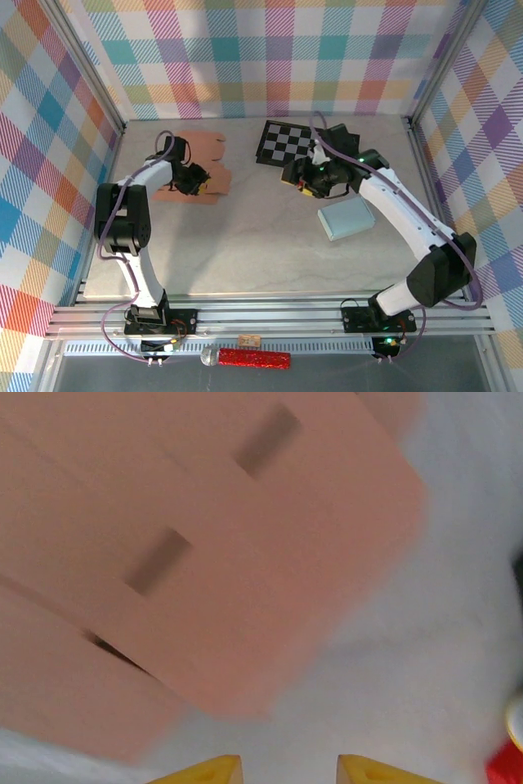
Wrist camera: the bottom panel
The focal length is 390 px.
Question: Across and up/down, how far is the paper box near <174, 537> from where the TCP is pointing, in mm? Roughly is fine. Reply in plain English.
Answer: Roughly 34 mm to the left and 46 mm up.

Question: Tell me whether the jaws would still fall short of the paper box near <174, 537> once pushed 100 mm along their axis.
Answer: nope

